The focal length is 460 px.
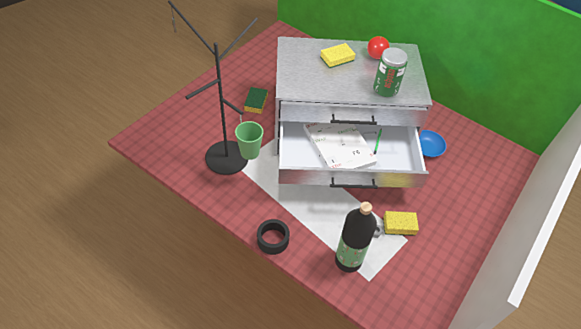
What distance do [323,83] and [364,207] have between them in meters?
0.497

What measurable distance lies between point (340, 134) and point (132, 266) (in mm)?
1145

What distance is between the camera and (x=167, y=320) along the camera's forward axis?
190.9 centimetres

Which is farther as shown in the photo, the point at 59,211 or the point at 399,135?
the point at 59,211

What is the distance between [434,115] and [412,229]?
59.2 cm

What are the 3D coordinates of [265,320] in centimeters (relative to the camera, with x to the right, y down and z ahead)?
(-10.5, 66.4, 192.4)

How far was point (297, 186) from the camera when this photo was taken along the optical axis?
158.8 cm

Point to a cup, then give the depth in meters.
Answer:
[249, 134], 1.461 meters

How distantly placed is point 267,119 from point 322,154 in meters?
0.363

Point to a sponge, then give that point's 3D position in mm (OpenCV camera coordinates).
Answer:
(256, 99), at (-133, -253, 1796)

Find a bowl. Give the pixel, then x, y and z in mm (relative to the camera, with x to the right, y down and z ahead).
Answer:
[431, 143], at (547, -80, 1739)

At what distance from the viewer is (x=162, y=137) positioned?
1697 millimetres

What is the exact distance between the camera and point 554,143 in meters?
1.545

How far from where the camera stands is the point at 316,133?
1565 mm

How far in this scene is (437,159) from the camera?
66.87 inches

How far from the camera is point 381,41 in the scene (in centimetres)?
153.1

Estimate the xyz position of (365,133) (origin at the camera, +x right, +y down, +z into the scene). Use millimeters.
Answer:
(265, -109, 1605)

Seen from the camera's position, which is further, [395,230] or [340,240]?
[395,230]

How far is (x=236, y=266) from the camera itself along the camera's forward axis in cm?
207.3

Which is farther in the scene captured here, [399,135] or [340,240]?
[399,135]
